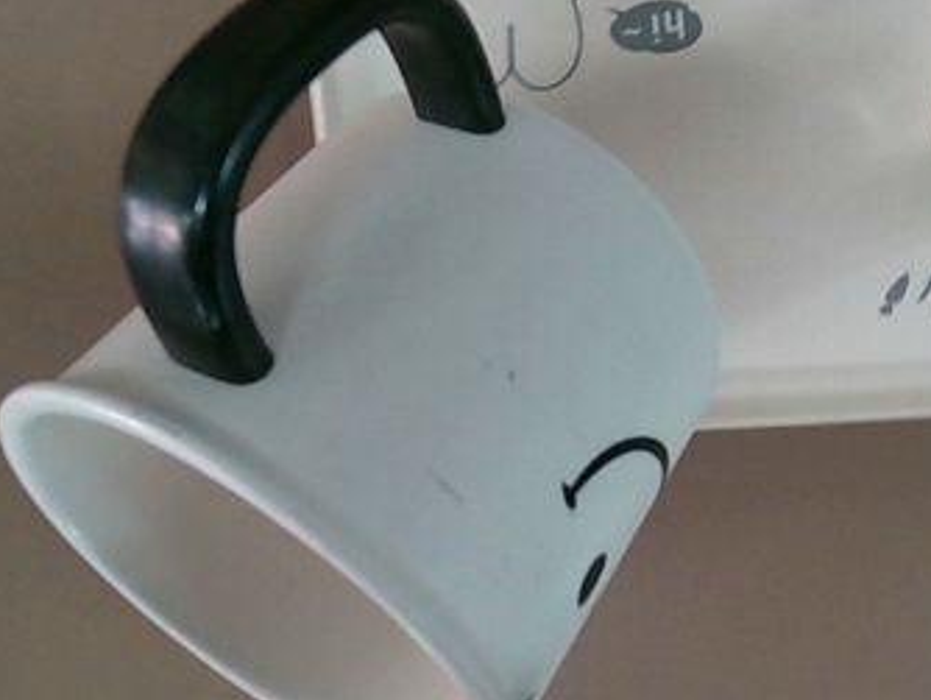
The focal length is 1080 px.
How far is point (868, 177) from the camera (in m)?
0.359
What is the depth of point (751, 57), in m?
0.335
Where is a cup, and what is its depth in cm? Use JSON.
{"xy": [377, 514], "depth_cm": 13.3}
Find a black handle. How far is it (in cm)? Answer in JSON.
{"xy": [235, 85], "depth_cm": 11.6}
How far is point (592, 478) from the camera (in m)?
0.156
